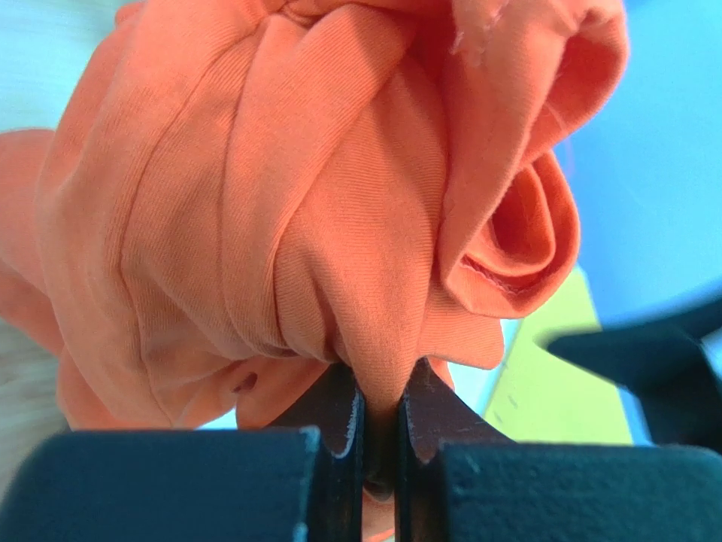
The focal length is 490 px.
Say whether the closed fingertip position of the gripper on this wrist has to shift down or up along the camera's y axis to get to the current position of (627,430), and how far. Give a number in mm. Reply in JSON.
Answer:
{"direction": "down", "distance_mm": 225}

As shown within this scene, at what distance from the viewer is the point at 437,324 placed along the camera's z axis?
0.371 ft

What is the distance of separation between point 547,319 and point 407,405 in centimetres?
69.4

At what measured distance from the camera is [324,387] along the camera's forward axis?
9.7 centimetres

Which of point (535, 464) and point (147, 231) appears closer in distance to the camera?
point (535, 464)

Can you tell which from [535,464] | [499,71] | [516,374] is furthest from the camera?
[516,374]

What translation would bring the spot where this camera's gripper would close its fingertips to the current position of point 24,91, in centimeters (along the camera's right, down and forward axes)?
(-32.5, -19.0, 32.6)

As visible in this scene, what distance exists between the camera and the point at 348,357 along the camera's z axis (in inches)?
4.00

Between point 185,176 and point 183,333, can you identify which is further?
point 183,333

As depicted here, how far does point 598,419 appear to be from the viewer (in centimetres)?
70.6

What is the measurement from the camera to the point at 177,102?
0.333ft

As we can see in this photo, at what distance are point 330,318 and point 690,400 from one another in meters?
0.248

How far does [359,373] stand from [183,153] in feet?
0.187

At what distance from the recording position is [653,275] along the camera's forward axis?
77.4 cm

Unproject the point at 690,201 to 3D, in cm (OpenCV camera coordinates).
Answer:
(51.3, -10.9, 73.0)

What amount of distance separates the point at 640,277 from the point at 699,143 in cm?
22.4

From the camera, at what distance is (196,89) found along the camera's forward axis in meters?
0.103

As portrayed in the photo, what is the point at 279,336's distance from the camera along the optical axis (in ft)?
0.349

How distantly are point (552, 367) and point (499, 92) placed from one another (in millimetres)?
684

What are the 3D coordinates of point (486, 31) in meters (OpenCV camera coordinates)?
(0.022, -0.042, 0.084)

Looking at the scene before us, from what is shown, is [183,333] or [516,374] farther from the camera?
[516,374]

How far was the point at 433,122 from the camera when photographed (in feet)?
0.342

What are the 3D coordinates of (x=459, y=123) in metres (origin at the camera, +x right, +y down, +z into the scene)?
(0.020, -0.030, 0.100)

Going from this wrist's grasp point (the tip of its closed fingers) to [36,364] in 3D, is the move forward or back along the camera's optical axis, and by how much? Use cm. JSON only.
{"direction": "forward", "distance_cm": 26.5}

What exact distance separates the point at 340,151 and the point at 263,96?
0.061 feet

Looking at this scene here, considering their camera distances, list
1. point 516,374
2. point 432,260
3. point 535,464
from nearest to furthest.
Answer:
point 535,464 → point 432,260 → point 516,374

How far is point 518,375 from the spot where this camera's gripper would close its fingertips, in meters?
0.574
